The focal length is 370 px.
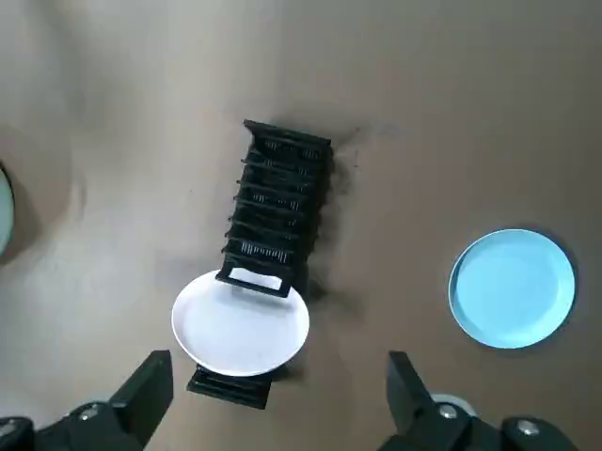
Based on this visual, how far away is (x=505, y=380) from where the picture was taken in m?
0.577

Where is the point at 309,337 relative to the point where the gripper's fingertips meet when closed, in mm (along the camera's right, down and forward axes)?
(21, 125, 433)

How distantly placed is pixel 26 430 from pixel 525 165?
24.43 inches

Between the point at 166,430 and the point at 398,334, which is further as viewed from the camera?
the point at 166,430

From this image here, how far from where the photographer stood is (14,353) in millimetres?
623

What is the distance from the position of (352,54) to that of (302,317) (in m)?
0.393

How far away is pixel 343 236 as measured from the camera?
0.569 meters

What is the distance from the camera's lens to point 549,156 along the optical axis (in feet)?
1.763

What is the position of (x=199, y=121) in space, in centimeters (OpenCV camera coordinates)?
(-15.9, -16.4, 56.3)

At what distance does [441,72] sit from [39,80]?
621 millimetres

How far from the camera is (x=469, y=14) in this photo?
52.3 centimetres

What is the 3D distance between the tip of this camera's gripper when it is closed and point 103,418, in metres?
0.076

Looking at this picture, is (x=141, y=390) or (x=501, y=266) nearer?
(x=141, y=390)

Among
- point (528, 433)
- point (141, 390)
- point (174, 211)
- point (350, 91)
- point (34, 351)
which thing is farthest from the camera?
point (34, 351)

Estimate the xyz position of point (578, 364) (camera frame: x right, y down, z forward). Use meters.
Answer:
(0.434, 0.215, 0.567)

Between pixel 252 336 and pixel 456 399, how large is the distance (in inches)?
13.98

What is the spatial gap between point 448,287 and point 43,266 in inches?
26.04

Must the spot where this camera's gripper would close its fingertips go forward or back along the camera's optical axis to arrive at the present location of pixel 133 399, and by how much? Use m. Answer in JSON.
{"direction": "back", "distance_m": 0.049}

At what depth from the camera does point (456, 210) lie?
0.554 meters

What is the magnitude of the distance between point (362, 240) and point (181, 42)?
411mm

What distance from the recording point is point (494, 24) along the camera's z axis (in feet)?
1.715

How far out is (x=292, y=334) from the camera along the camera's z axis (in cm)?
49.7

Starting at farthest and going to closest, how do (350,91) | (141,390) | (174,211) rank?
(174,211) → (350,91) → (141,390)

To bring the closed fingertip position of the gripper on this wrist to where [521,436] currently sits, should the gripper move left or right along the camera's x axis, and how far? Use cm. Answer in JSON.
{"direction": "right", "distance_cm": 6.1}

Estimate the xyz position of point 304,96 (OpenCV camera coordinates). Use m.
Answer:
(0.003, -0.198, 0.550)

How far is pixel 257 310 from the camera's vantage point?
0.531 metres

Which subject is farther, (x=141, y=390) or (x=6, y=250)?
(x=6, y=250)
